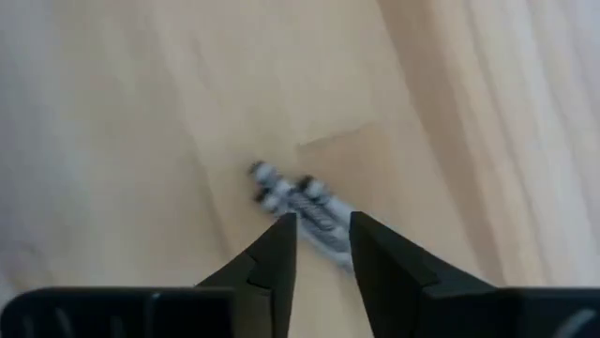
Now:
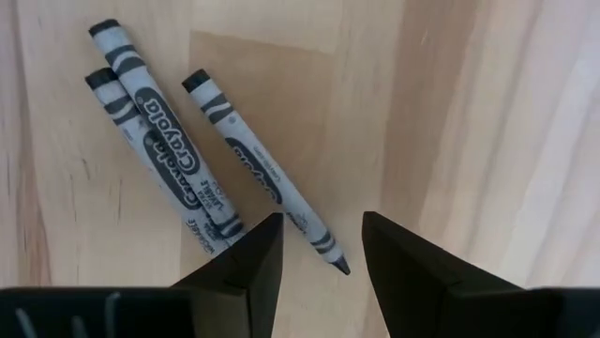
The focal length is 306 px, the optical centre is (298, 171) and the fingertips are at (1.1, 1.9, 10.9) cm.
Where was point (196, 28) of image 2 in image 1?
[298, 144]
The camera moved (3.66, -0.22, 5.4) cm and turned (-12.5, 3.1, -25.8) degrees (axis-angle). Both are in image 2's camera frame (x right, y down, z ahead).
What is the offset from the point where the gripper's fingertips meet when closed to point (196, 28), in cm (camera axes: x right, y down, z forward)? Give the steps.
In image 1: (298, 144)
Lens distortion: small
With the camera's turn undone = (298, 144) rotated by (12.5, -3.1, 25.8) degrees = (309, 76)
Disparity in x = 309 - 196 = 113 px
Pixels from centre = 309 - 298 = 11 px
Depth = (focal length × move right - pixels from centre × move ahead) / disparity = (306 × 3.66 - 11 × 5.4) / 113 = (1119.96 - 59.4) / 113 = 1060.56 / 113 = 9.4 cm
Right of the camera = (x - centre x) × depth / focal length = (196 - 298) × 9.4 / 306 = -3.1 cm
Down from the camera = (y - centre y) × depth / focal length = (28 - 171) × 9.4 / 306 = -4.4 cm
Offset = (right, down, depth) - fingertips = (-3.1, -4.4, 9.4) - (1.1, 1.9, 10.9) = (-4.2, -6.3, -1.5) cm
Between the fingers? no
